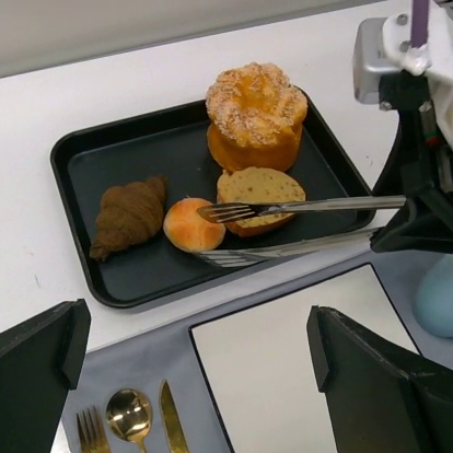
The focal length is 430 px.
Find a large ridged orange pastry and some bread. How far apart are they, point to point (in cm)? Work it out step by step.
Large ridged orange pastry: pixel (255, 108), depth ≈ 49.7 cm
Bread: pixel (189, 232), depth ≈ 45.3 cm
Gap across the image ≈ 16.4 cm
Depth gap = 49.7 - 45.3 = 4.4 cm
Straight-line distance = √(gap across the image² + depth gap²) = √(16.4² + 4.4²) = 17.0 cm
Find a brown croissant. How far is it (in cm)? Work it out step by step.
Pixel: (129, 219)
Edges: (100, 212), (162, 224)
Apparent size = √((162 - 100)² + (224 - 212)²) = 63 px
Real size ≈ 6.6 cm
Depth = focal length · real size / apparent size = 430 · 6.6 / 63 = 45.0 cm
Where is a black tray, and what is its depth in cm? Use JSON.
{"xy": [129, 150], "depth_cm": 53.5}
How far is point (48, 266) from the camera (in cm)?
46.1
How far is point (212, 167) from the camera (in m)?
0.53
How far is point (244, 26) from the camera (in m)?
0.67
